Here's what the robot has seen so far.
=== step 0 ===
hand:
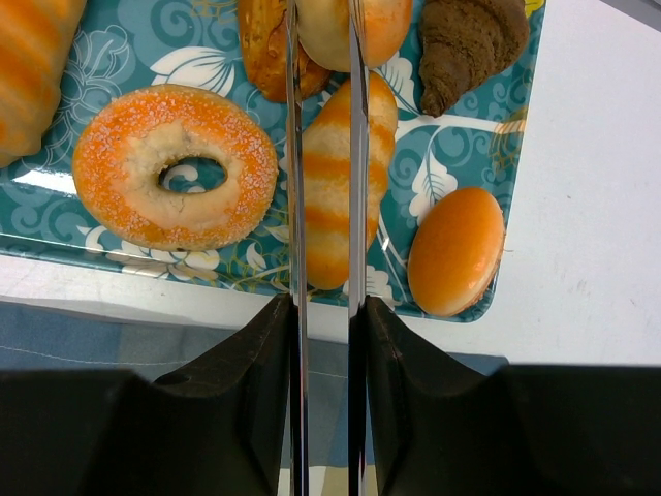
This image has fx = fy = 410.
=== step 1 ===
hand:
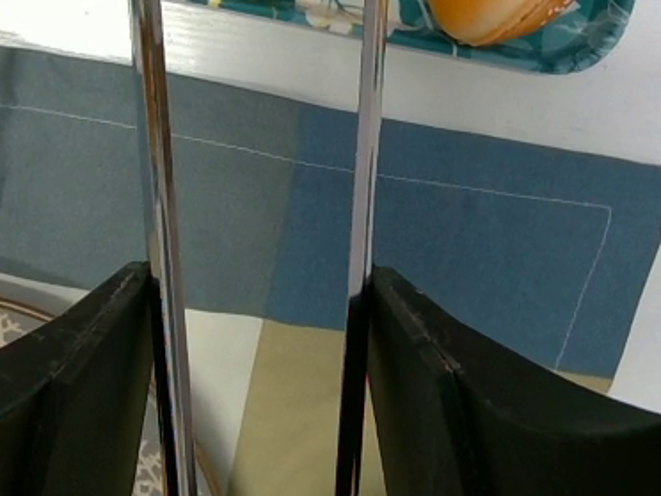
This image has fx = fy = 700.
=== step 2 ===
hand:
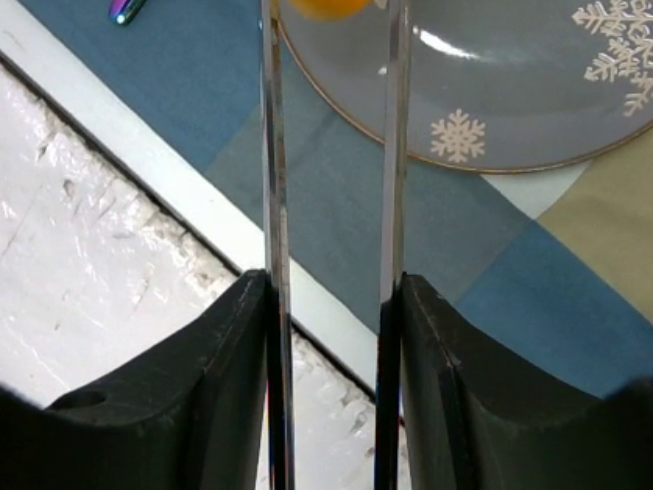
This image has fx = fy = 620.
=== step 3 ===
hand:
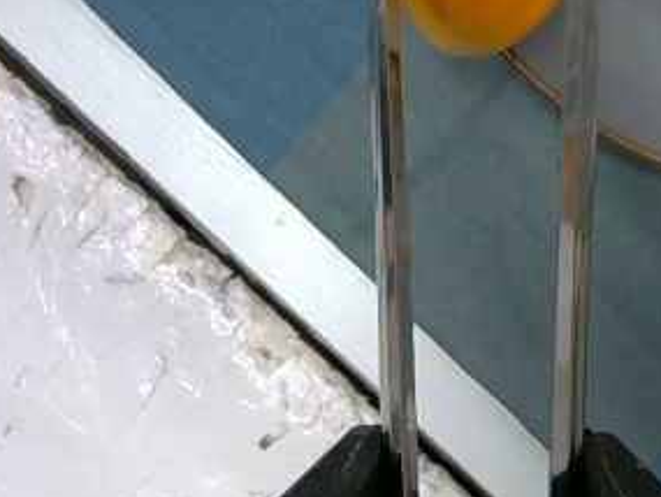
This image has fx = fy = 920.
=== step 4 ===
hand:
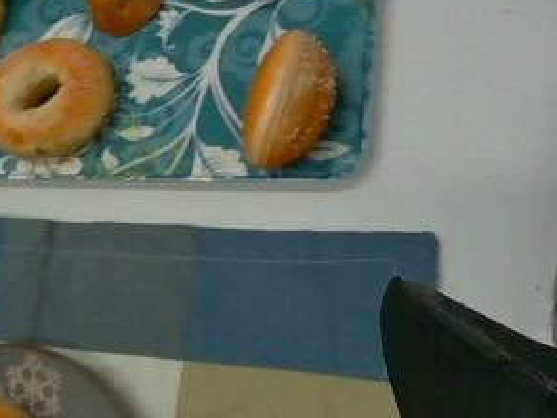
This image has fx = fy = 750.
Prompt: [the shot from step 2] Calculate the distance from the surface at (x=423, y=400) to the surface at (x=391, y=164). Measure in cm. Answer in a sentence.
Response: The distance separating the surface at (x=423, y=400) and the surface at (x=391, y=164) is roughly 19.0 cm.

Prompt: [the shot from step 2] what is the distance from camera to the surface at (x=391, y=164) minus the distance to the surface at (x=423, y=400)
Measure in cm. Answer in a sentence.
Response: The difference in camera distance, the surface at (x=391, y=164) minus the surface at (x=423, y=400), is 17.9 cm.

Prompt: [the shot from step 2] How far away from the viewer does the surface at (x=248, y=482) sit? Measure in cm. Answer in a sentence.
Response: The camera is separated from the surface at (x=248, y=482) by 11.8 cm.

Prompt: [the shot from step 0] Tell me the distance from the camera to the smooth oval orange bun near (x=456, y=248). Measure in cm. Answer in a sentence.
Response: The smooth oval orange bun near (x=456, y=248) lies at roughly 24.3 cm from the camera.

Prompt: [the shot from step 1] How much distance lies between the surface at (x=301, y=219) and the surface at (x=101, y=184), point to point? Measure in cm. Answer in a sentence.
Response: Going straight from the surface at (x=301, y=219) to the surface at (x=101, y=184) covers 7.2 cm.

